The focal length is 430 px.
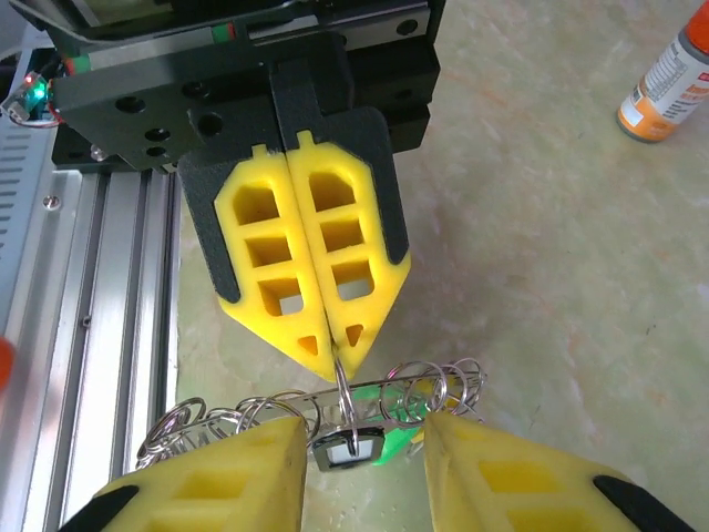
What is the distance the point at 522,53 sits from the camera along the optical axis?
452 millimetres

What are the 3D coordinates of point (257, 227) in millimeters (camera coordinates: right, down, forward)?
(-25, -10, 108)

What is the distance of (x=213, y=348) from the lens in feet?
0.901

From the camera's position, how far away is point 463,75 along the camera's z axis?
0.425m

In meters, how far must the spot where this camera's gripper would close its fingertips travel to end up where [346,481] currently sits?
0.177

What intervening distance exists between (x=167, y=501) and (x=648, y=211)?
422 millimetres

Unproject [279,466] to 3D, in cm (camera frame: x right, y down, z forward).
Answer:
(-1.3, 3.2, 6.9)

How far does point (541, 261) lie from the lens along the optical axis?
13.08 inches

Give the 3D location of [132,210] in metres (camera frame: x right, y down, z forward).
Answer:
(-0.167, -0.042, 0.317)

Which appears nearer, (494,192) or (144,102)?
(144,102)

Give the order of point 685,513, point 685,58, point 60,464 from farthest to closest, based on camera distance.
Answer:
point 685,58 → point 685,513 → point 60,464

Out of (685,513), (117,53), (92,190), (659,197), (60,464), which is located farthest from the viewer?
(659,197)

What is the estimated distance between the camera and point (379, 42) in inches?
4.79

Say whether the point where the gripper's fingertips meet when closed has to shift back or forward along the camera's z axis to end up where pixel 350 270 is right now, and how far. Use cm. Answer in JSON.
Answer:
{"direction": "forward", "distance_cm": 2.3}

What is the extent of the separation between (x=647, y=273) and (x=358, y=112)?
0.328m

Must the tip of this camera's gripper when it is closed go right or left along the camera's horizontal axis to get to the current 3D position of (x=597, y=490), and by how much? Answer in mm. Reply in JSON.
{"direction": "right", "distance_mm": 32}

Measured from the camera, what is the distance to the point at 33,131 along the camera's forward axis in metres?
0.338

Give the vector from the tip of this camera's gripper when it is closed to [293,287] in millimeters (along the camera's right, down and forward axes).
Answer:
(-19, -31, 24)

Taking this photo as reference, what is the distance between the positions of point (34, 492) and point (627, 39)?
26.20 inches

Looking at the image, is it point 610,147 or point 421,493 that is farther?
point 610,147

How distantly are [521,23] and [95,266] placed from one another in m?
0.490

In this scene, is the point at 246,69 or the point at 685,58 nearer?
the point at 246,69

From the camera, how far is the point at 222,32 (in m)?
0.105

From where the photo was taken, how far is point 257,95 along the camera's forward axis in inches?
4.37

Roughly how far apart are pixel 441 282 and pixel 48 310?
0.866ft

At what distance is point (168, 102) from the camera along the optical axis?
10.8 cm

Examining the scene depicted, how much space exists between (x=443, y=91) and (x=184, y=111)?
1.144 feet
